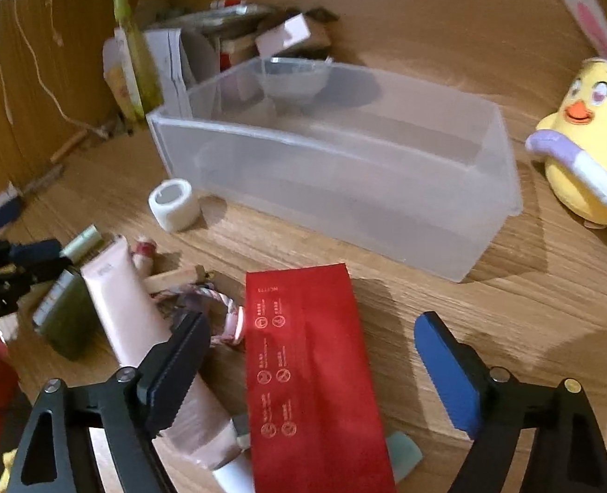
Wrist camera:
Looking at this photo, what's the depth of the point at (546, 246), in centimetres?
~18.1 centimetres.
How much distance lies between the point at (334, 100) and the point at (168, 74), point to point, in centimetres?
~21.5 centimetres.
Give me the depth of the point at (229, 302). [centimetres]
~15.3 centimetres.
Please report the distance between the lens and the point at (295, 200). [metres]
~0.188 metres.
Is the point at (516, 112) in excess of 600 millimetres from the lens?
No.
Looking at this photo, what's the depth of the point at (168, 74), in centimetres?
~28.6 centimetres.
